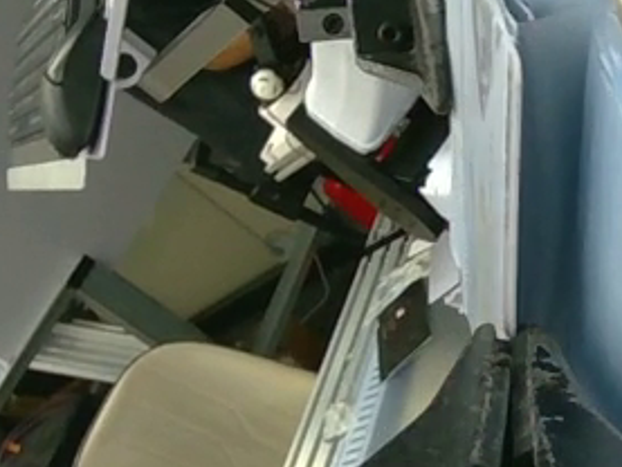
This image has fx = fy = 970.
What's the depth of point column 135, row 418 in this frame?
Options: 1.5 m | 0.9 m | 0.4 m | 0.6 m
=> 1.5 m
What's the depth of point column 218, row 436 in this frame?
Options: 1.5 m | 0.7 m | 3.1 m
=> 1.5 m
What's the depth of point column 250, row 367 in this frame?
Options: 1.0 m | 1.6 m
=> 1.6 m
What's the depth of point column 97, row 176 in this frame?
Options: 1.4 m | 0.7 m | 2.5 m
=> 2.5 m
